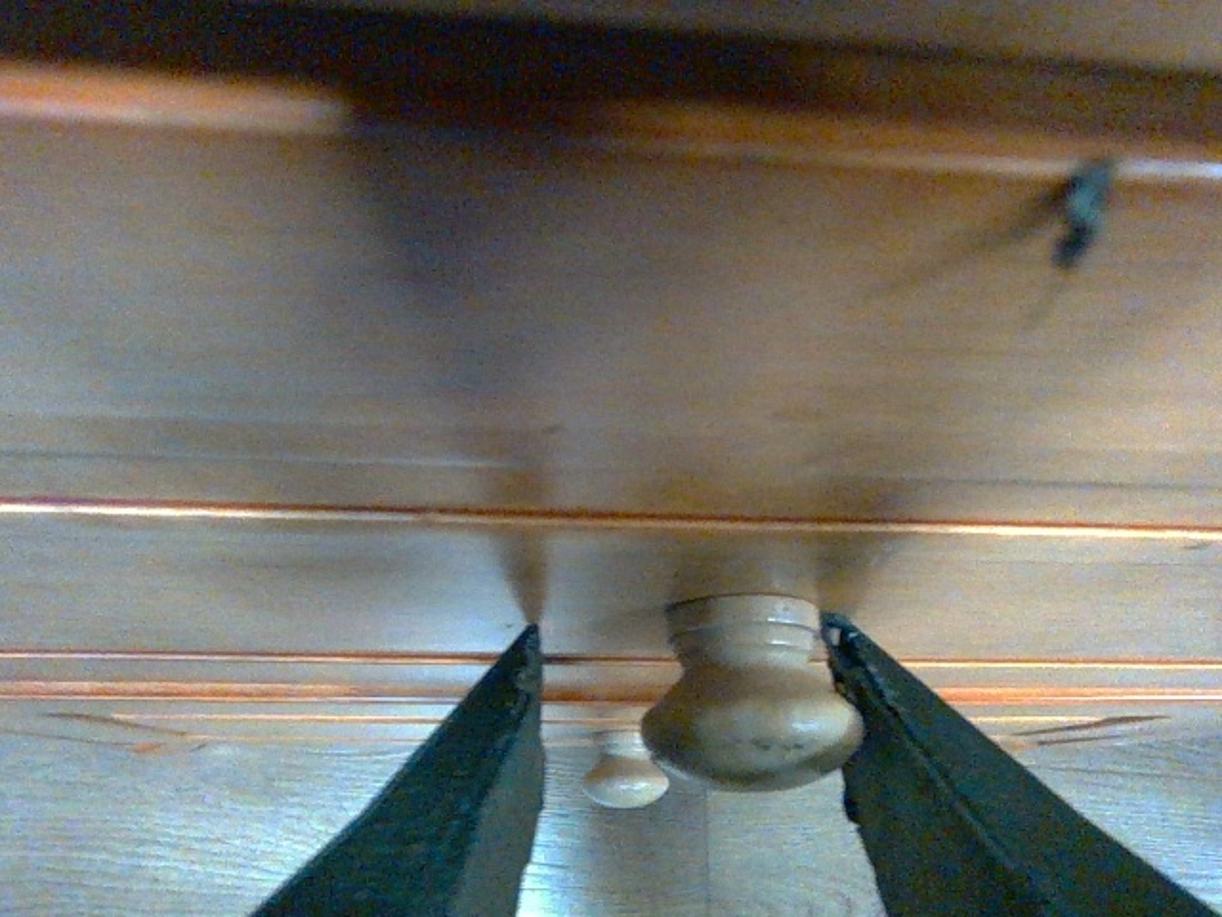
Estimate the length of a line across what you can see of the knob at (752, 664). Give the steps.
Physical size ≈ 2.1 cm
Endpoints: (752, 595), (752, 789)
Size in the image = 789 - 595 = 194 px
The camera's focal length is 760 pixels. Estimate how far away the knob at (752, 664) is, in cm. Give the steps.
Distance from the camera = focal length × physical size / size in the image = 760 × 2.1 / 194 = 8.2 cm
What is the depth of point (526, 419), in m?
0.056
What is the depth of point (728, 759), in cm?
8.0
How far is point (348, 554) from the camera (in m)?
0.075
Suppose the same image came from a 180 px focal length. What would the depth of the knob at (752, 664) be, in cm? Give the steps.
Distance from the camera = focal length × physical size / size in the image = 180 × 2.1 / 194 = 1.9 cm
